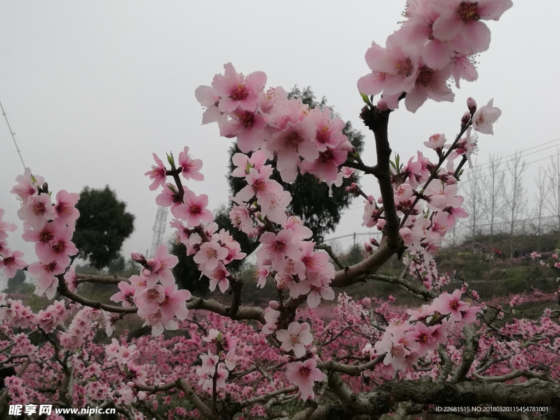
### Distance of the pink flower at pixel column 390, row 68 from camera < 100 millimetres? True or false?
false

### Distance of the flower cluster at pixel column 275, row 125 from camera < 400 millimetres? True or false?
true

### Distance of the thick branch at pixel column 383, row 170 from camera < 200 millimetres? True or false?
false

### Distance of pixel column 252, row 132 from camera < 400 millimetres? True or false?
true

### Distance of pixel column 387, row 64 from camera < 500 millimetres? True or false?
true

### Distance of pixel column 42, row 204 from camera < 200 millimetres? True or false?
false

